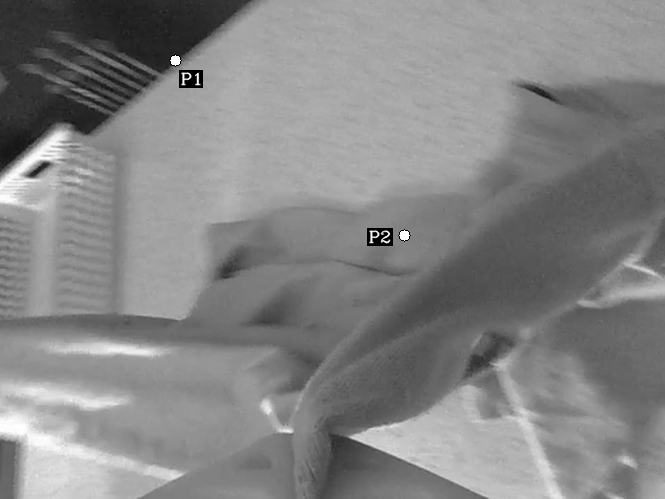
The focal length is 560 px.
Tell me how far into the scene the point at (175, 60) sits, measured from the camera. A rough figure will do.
~666 millimetres.
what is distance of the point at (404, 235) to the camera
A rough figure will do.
~406 millimetres.
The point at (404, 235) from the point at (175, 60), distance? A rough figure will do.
~418 millimetres.
